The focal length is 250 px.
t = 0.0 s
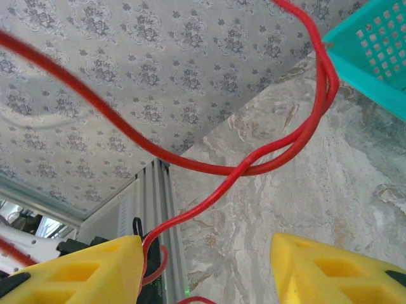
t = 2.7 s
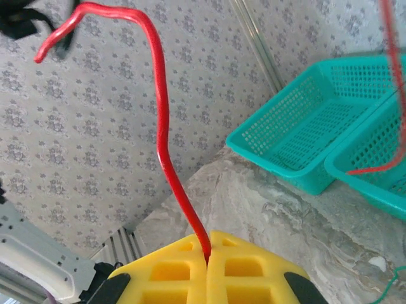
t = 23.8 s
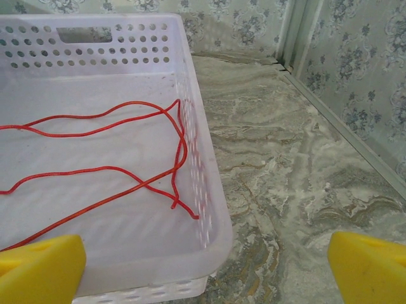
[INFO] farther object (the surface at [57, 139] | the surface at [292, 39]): The surface at [292, 39]
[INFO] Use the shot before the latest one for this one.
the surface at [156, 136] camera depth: 759 mm
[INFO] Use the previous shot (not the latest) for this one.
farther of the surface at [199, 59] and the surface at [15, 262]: The surface at [199, 59]
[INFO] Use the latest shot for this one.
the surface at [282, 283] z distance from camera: 169 mm
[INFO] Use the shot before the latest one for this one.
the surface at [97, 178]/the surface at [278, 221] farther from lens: The surface at [97, 178]
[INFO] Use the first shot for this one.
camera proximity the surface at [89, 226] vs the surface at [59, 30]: The surface at [59, 30]
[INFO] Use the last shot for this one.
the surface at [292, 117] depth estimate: 310 mm
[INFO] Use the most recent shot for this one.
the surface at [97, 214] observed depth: 199 mm
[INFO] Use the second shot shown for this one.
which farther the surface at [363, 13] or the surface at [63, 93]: The surface at [63, 93]
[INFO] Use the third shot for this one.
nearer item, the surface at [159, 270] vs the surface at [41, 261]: The surface at [41, 261]
